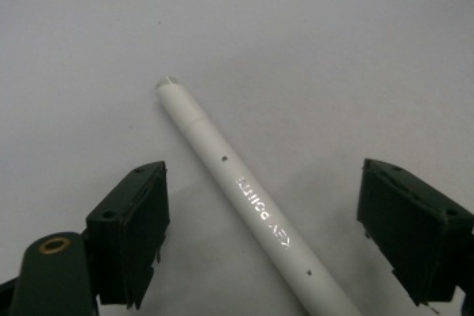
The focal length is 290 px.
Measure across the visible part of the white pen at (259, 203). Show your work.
Physical span ≈ 1.3 cm
Edges: (242, 218), (269, 196)
Apparent span = √((269 − 242)² + (218 − 196)²) = 35 px
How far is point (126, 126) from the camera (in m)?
0.129
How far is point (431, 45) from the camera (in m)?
0.154
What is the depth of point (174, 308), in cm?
9.7
